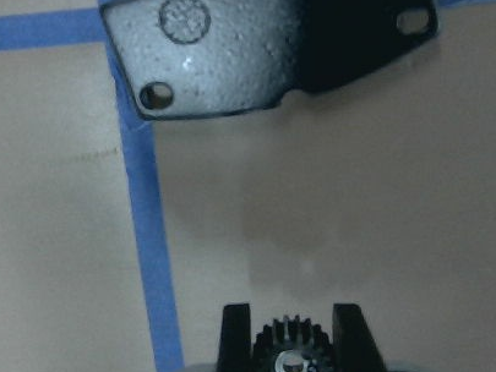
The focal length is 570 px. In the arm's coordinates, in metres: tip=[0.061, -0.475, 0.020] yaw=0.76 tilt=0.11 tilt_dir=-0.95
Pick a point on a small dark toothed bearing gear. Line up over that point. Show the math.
Small dark toothed bearing gear: at (294, 353)
Where the gripper would land: (291, 339)
Gap right in the image ≈ 0.000 m
Gap up in the image ≈ 0.001 m
Image right, in the arm's axes = (cos(yaw), sin(yaw)) = (cos(0.76), sin(0.76)) = (0.725, 0.689)
Image up, in the arm's axes = (-sin(yaw), cos(yaw)) = (-0.689, 0.725)
Move = gap right × image right + gap up × image up = 0.000 × (0.725, 0.689) + 0.001 × (-0.689, 0.725) = (-0.001, 0.001) m
Goal = tip + move = (0.061, -0.475) + (-0.001, 0.001) = (0.060, -0.474) m
Length of the move = √((-0.001)² + 0.001²) = 0.001 m
Lined up before the move (within 0.02 m)? 0.001 < 0.02, so yes
